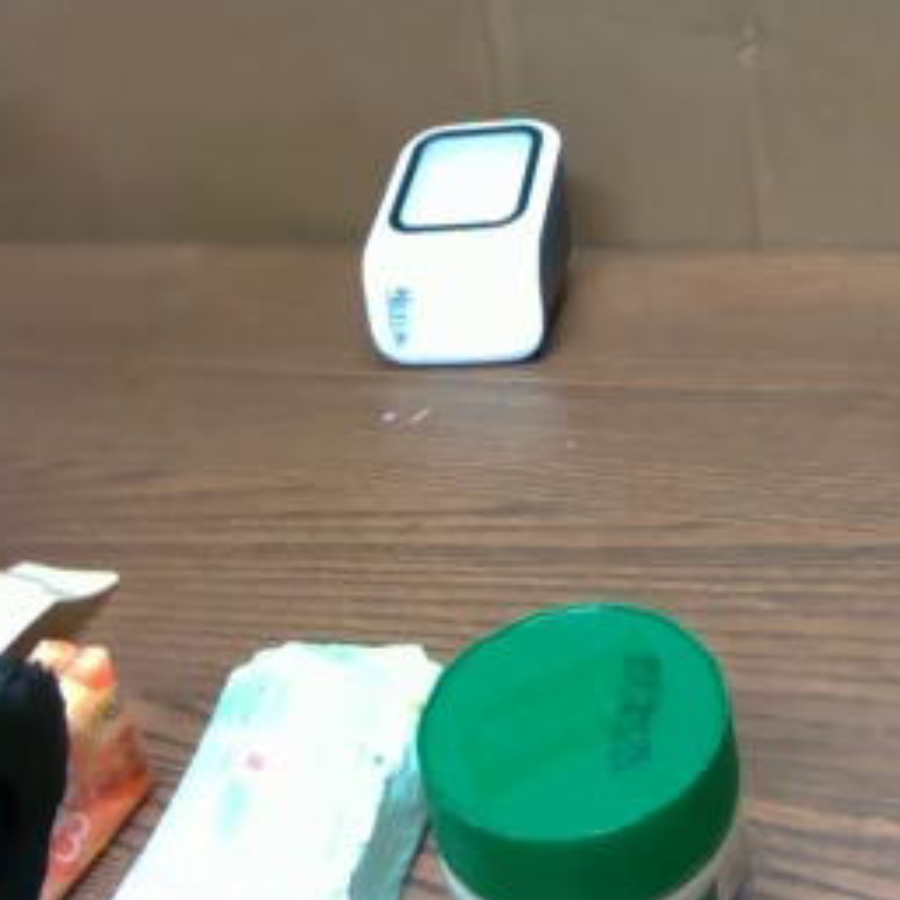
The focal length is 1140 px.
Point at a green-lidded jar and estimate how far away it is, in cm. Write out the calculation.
Location: (579, 751)
Edges: (425, 772), (737, 772)
Span in the image = 737 - 425 = 312 px
Real span ≈ 6.2 cm
Distance from the camera = focal length * real span / span in the image = 1140 * 6.2 / 312 = 22.7 cm
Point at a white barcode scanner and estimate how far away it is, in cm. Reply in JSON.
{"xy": [464, 271], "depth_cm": 54.3}
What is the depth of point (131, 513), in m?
0.482
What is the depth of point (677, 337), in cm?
56.5
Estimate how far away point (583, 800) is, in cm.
21.5
